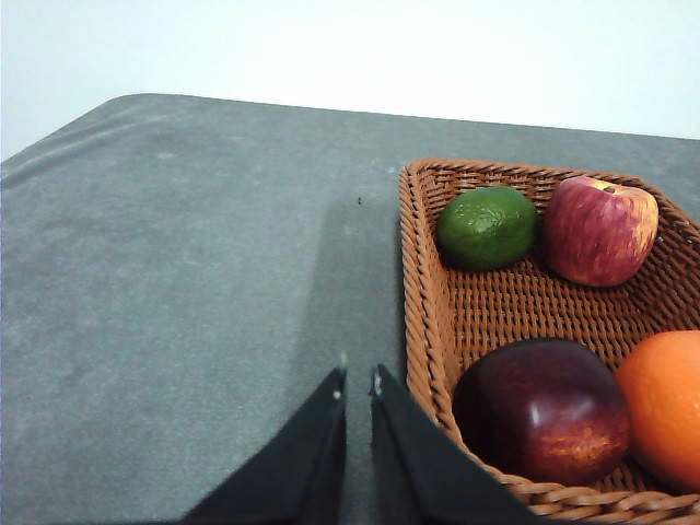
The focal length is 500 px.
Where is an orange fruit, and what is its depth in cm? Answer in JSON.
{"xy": [660, 374], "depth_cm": 21.0}
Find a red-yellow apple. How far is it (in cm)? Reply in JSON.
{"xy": [598, 229], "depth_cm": 31.8}
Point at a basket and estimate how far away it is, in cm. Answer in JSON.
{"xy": [463, 314], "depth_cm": 31.9}
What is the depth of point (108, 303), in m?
0.322
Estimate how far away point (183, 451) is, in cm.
23.5
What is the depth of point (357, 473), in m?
0.232
